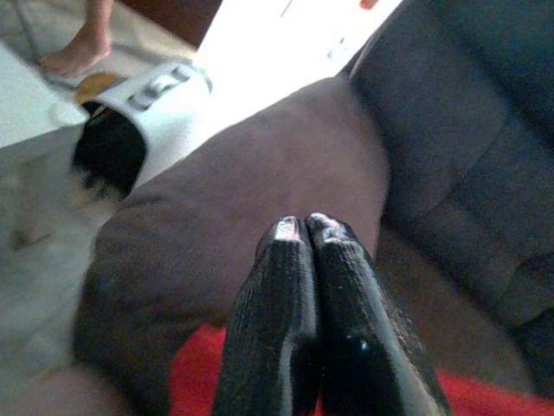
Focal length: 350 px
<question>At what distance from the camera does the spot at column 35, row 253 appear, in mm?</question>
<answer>That's 771 millimetres.</answer>
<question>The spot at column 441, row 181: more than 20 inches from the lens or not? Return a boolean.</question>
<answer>true</answer>
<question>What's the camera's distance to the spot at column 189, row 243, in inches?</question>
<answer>It's 10.0 inches away.</answer>
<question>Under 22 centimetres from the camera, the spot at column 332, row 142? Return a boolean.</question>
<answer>false</answer>
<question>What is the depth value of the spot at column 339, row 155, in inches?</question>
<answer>Estimated at 18.0 inches.</answer>
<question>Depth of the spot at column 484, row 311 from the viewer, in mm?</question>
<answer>799 millimetres, roughly.</answer>
